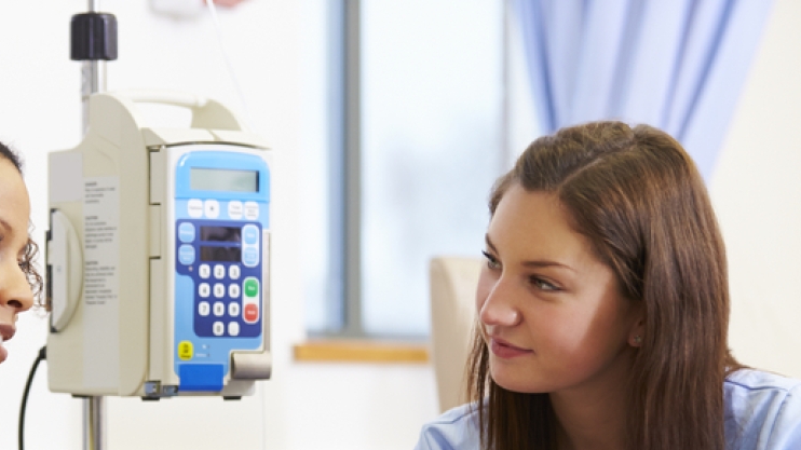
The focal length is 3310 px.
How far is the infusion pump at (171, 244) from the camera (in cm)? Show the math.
Opposite edges: (158, 94), (158, 398)
True size ≈ 26.1 cm
Apparent size = 398 − 94 = 304 px
Depth = focal length × true size ÷ apparent size = 3310 × 26.1 ÷ 304 = 284.2 cm
